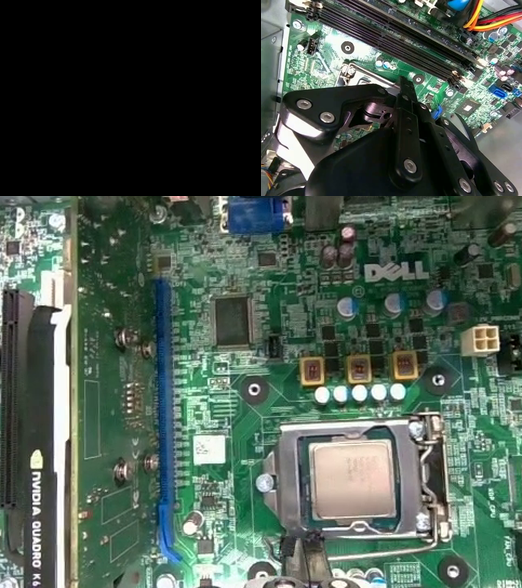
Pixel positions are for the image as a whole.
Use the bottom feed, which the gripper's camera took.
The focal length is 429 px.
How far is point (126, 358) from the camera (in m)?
0.14
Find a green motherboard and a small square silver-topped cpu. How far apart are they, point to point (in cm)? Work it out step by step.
Green motherboard: pixel (287, 274), depth ≈ 18.2 cm
Small square silver-topped cpu: pixel (352, 480), depth ≈ 16.7 cm
Difference across the image ≈ 8.7 cm
Depth difference = 18.2 - 16.7 = 1.5 cm
Distance = sqrt(difference across the image^2 + depth difference^2) = sqrt(8.7^2 + 1.5^2) = 8.8 cm
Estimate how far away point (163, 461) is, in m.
0.17
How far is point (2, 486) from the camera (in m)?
0.17
